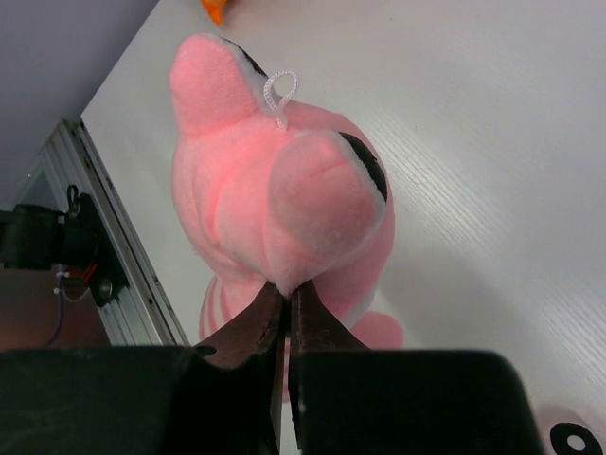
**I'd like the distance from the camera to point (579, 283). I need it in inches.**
Close to 11.6 inches.

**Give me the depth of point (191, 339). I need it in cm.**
48.1 centimetres, roughly.

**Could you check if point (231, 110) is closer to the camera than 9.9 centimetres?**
No

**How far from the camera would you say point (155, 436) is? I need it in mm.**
It's roughly 29 millimetres from the lens.

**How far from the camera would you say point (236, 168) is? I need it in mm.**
It's about 127 millimetres away.

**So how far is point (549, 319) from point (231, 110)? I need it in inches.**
Roughly 11.9 inches.

